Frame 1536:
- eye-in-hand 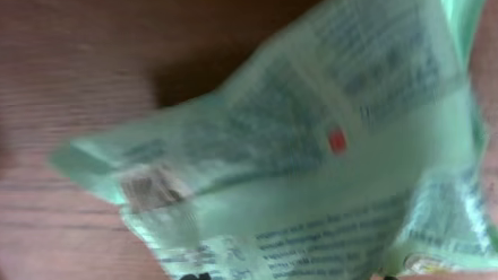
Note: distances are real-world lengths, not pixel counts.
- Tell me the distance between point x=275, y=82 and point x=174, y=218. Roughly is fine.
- 2 inches
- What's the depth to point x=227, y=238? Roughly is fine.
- 4 inches
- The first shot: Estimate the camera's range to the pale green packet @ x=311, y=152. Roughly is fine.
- 3 inches
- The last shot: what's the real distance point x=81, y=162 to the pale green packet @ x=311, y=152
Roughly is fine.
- 3 inches
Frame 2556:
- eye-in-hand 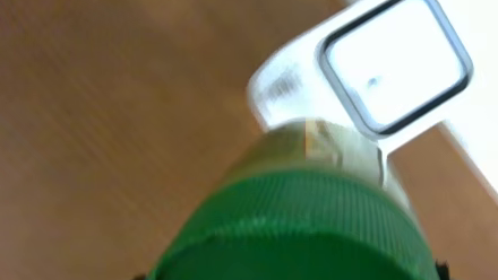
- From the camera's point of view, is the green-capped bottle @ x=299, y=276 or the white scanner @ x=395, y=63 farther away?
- the white scanner
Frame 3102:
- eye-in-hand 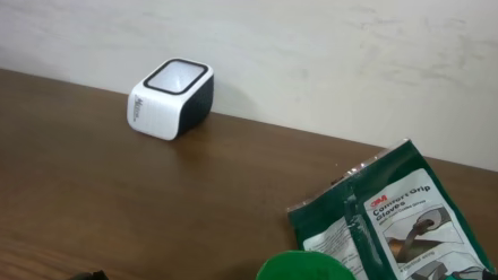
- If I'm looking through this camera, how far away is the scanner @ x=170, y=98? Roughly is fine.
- 21 inches
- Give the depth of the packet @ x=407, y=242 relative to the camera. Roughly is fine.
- 10 inches
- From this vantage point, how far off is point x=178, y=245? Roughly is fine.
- 14 inches
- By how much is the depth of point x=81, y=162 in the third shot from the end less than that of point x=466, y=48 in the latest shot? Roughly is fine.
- 16 inches
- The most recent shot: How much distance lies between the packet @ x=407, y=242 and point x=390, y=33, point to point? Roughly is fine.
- 15 inches
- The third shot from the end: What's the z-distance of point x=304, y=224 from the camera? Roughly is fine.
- 4 inches
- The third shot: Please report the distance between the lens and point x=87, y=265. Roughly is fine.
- 13 inches
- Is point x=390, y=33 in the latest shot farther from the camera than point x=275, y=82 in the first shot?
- yes
